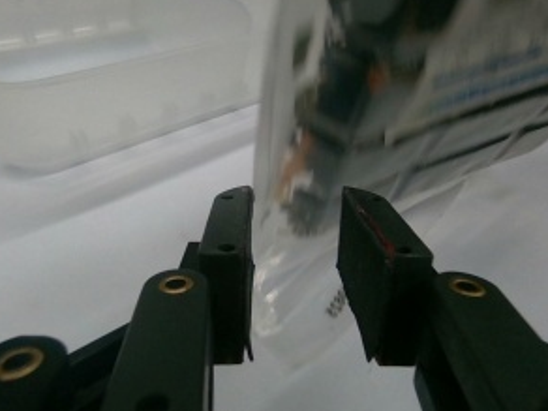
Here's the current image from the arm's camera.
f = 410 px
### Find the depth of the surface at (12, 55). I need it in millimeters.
250mm from the camera.

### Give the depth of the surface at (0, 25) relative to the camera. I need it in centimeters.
The depth is 24.4cm.

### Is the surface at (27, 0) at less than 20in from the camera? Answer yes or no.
Yes.

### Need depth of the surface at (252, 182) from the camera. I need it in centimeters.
It's about 21.1cm away.

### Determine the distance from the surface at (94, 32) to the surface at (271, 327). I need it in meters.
0.249m

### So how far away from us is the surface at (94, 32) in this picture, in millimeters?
Estimated at 285mm.

